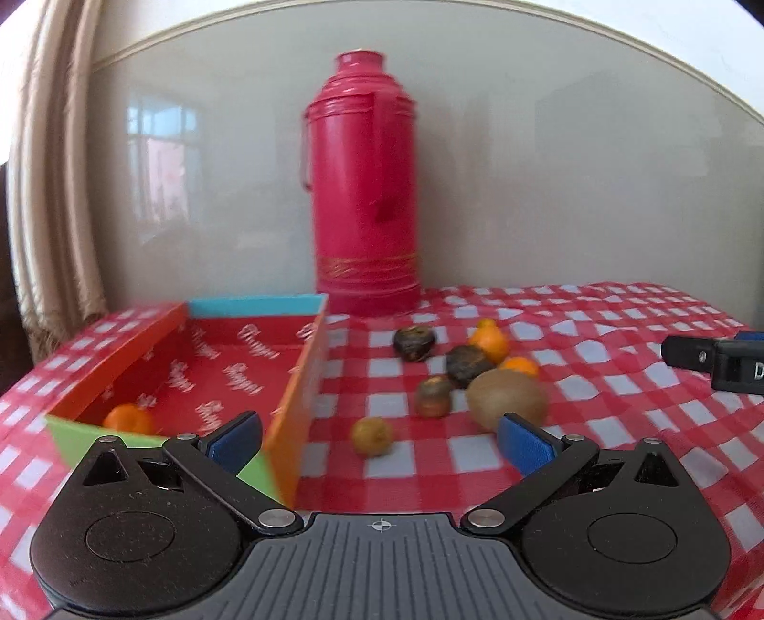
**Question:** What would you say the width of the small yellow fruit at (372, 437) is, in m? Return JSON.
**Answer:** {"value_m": 0.03}

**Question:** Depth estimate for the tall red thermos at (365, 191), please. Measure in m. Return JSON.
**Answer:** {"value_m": 0.40}

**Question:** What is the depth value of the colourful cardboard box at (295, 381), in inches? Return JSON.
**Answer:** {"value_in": 8}

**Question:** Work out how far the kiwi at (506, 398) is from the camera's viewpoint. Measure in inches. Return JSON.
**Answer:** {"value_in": 9}

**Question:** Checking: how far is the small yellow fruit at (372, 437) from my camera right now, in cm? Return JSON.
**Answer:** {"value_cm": 21}

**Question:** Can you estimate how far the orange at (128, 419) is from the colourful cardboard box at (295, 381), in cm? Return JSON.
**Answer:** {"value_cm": 13}

